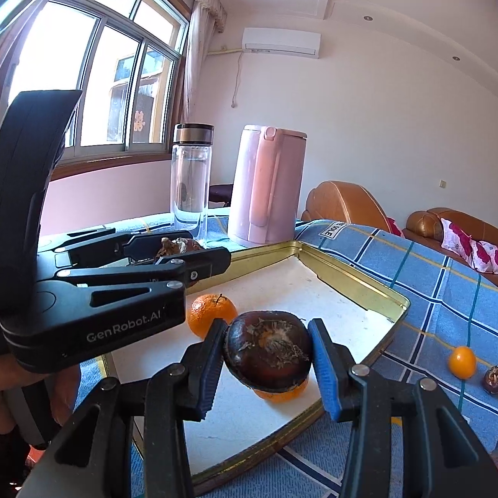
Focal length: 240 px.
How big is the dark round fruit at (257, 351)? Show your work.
True span ≈ 4.0 cm
Endpoints: (223, 351), (312, 351)
Apparent span = 312 - 223 = 89 px
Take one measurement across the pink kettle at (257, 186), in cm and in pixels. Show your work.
True span ≈ 12.5 cm
Endpoints: (234, 183), (299, 192)
Apparent span = √((299 - 234)² + (192 - 183)²) = 66 px
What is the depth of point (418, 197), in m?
2.24
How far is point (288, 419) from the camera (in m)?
0.15
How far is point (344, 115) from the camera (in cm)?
200.8
